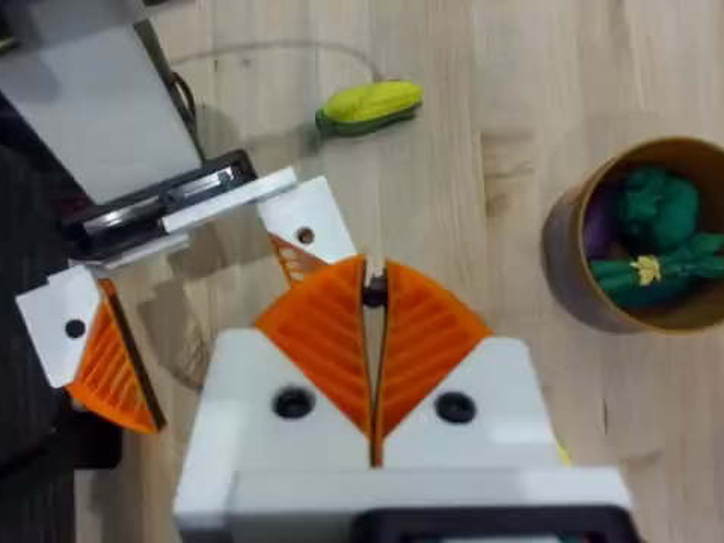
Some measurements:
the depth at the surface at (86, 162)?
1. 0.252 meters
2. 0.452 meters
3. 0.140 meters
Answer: 1
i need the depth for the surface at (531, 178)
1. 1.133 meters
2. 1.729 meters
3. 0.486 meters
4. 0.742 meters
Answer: 3
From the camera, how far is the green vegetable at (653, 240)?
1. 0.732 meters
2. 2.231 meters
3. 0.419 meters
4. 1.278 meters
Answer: 3
